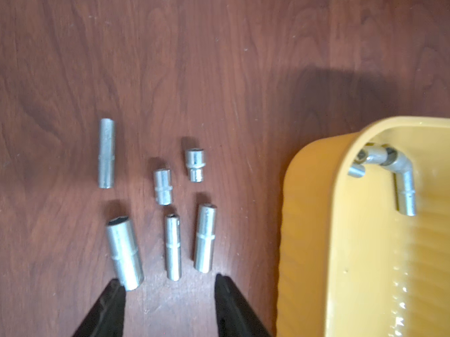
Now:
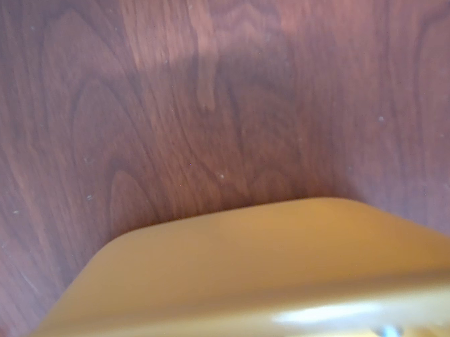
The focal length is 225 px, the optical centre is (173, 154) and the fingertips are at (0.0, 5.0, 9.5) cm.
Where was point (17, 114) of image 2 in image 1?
[274, 70]
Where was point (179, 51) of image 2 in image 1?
[347, 69]
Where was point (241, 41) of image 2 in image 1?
[369, 73]
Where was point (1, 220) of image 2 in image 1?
[246, 122]
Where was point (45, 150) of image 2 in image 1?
[282, 92]
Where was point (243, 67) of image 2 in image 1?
[368, 83]
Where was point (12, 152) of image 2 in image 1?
[265, 88]
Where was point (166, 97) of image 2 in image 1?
[338, 86]
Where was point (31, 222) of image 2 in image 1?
[262, 128]
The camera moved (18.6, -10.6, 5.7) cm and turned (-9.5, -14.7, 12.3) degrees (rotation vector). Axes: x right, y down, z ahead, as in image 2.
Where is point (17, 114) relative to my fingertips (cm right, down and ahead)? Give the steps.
Match in image 1: (274, 70)
Lens distortion: small
Corrected for the turn = (274, 70) rotated by (9.5, 14.7, -12.3) degrees = (337, -28)
Shift in x = 337 - 17 = 320 px
Pixels from centre = 337 - 173 = 164 px
Depth = (focal length × move right - pixels from centre × move ahead) / shift = (225 × 18.6 - 164 × 5.7) / 320 = (4185 - 934.8) / 320 = 3250.2 / 320 = 10.2 cm
Right of the camera = (x - centre x) × depth / focal length = (17 - 173) × 10.2 / 225 = -7.1 cm
Down from the camera = (y - centre y) × depth / focal length = (114 - 154) × 10.2 / 225 = -1.8 cm
From the fingertips = (right, down, depth) - fingertips = (-7.1, -1.8, 10.2) - (0.0, 5.0, 9.5) = (-7.1, -6.8, 0.7) cm
Between the fingers? no
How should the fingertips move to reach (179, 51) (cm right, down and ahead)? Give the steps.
Match in image 1: (347, 69)
Lens distortion: small
Corrected for the turn = (347, 69) rotated by (9.5, 14.7, -12.3) degrees = (457, -72)
Shift in x = 457 - 179 = 278 px
Pixels from centre = 457 - 173 = 284 px
Depth = (focal length × move right - pixels from centre × move ahead) / shift = (225 × 18.6 - 284 × 5.7) / 278 = (4185 - 1618.8) / 278 = 2566.2 / 278 = 9.2 cm
Right of the camera ≈ 0.3 cm
Down from the camera ≈ -4.0 cm
From the fingertips = (right, down, depth) - fingertips = (0.3, -4.0, 9.2) - (0.0, 5.0, 9.5) = (0.3, -9.0, -0.3) cm
Between the fingers? no
